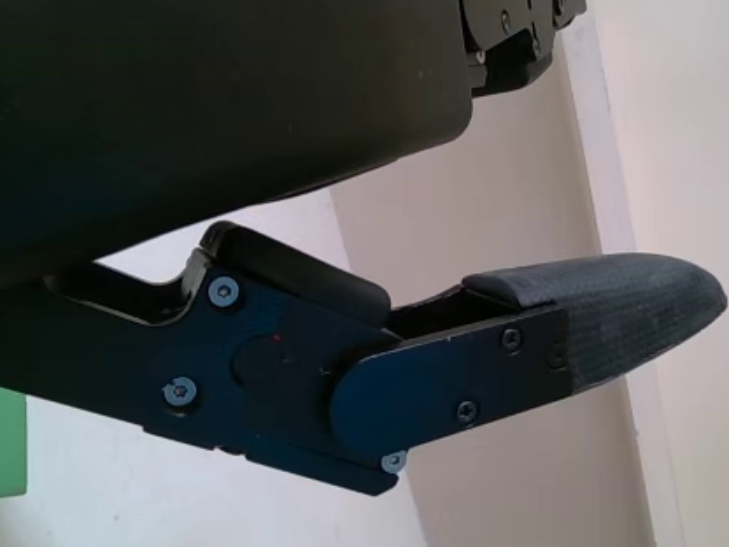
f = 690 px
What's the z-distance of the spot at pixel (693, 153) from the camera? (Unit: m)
0.665 m
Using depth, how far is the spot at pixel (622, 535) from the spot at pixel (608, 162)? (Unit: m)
0.406 m
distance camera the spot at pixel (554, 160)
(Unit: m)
0.648 m
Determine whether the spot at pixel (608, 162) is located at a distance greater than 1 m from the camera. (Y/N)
N
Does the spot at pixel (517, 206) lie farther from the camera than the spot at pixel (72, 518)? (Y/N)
Y
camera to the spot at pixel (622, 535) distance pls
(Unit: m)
0.729 m
